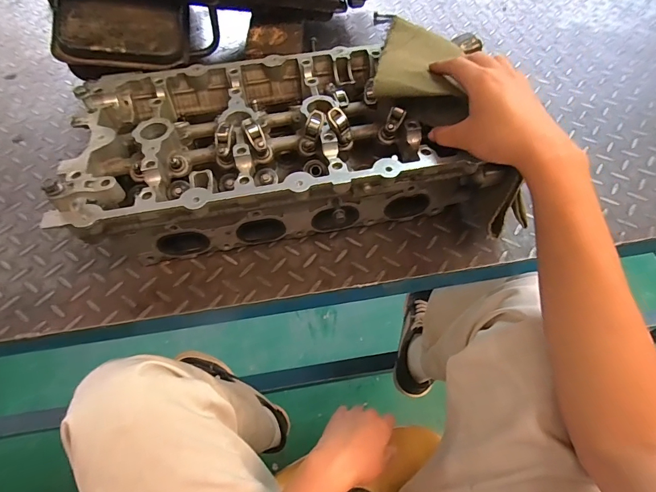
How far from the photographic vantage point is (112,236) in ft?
1.365

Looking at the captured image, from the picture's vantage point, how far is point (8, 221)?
0.496 m

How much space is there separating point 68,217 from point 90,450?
210mm

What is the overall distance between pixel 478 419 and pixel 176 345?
935 millimetres

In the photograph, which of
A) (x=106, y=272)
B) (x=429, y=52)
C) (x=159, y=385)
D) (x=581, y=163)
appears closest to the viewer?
(x=581, y=163)

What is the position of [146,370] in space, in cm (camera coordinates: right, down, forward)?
(-18.2, 12.5, 37.1)

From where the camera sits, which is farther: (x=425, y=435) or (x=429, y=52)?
(x=425, y=435)

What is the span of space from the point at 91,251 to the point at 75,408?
0.676 ft

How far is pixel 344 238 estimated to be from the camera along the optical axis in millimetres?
479

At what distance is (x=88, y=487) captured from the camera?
1.084ft

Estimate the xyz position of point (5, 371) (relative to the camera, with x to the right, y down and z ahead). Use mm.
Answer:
(-855, 333, 980)

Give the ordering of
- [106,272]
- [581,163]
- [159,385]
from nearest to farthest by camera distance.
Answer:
[581,163]
[159,385]
[106,272]

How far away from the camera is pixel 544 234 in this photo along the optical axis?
0.988 ft

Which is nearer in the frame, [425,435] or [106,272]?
[106,272]

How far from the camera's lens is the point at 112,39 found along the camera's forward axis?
1.954 feet

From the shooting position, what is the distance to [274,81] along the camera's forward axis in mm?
485

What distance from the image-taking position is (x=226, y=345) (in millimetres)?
1098

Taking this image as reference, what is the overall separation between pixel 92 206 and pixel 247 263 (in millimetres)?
176

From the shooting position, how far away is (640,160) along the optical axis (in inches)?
21.09

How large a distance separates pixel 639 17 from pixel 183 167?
944 mm

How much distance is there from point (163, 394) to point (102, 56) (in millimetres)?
535

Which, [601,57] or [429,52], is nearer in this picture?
[429,52]

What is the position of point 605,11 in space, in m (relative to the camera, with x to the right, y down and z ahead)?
(0.579, -0.491, 0.772)
